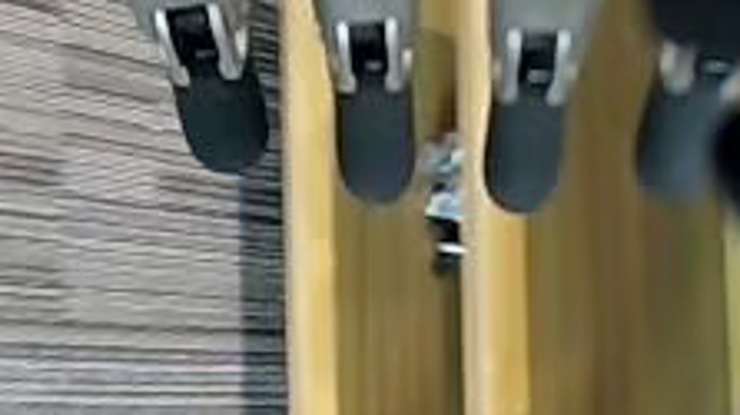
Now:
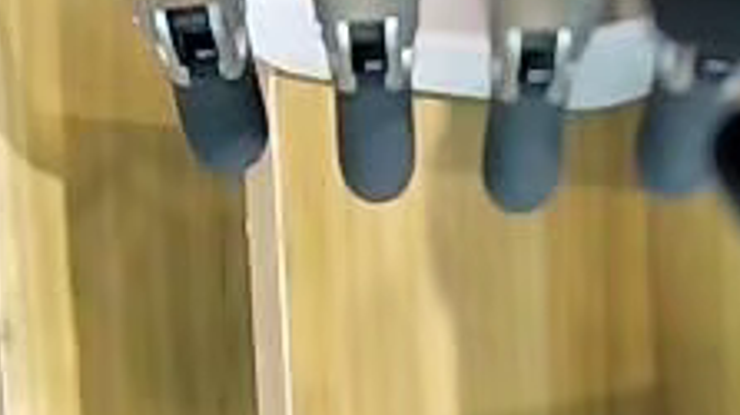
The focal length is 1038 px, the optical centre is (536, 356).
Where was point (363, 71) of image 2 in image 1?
on the gripper
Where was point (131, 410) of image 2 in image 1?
hidden
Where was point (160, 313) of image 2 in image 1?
hidden
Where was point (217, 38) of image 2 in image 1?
on the gripper
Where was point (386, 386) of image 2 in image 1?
out of view
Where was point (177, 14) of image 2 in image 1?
on the gripper
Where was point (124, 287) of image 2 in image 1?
hidden
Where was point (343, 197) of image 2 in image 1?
out of view
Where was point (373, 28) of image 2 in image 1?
on the gripper
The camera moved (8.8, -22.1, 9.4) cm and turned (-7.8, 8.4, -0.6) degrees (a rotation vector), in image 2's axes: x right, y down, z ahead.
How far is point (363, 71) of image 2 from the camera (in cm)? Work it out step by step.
Same point in image 1: it moves with the camera, so can't triangulate
Depth by eye ≈ 15.5 cm
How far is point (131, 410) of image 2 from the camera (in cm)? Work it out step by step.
Same point in image 1: hidden, so can't triangulate
Depth by eye ≈ 42.1 cm
